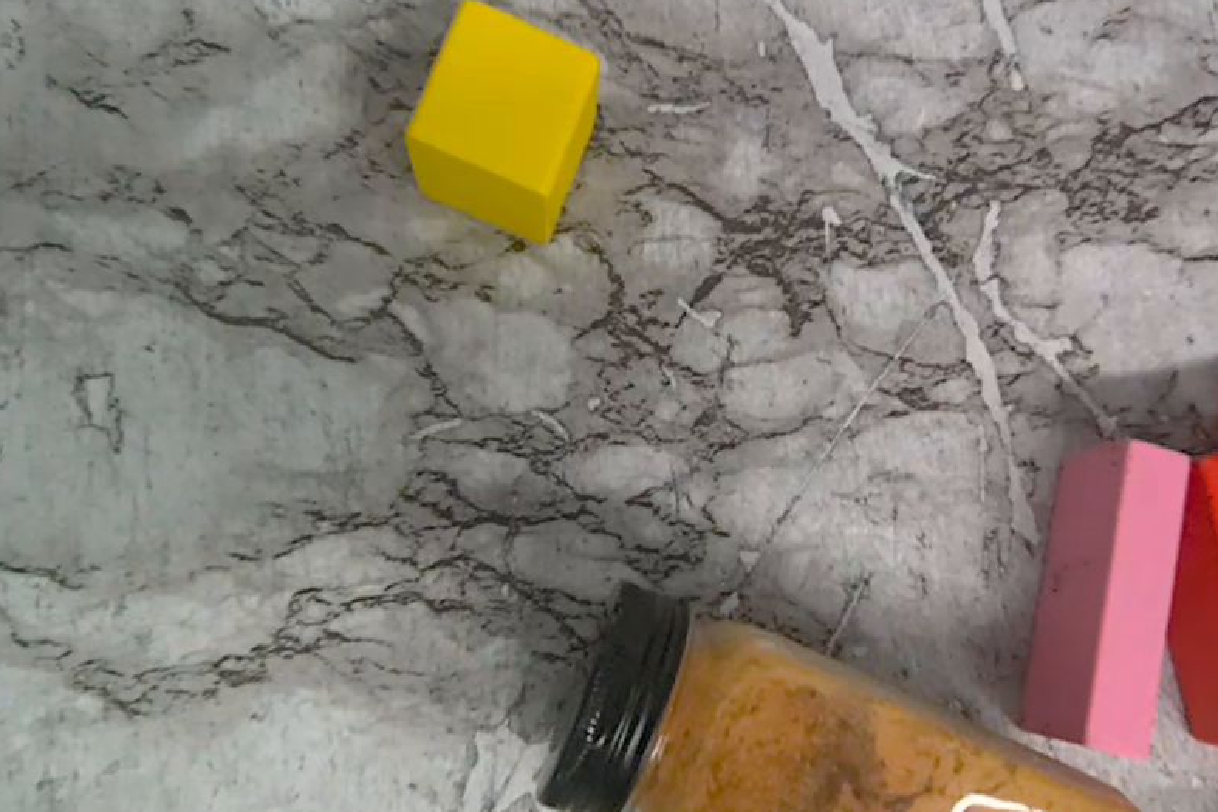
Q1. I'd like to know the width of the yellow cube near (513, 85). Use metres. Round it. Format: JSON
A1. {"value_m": 0.03}

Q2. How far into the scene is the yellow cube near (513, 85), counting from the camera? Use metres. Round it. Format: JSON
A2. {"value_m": 0.20}

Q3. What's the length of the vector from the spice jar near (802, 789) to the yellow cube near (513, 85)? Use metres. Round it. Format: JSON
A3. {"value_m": 0.13}

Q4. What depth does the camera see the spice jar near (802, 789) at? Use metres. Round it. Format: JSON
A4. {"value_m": 0.18}

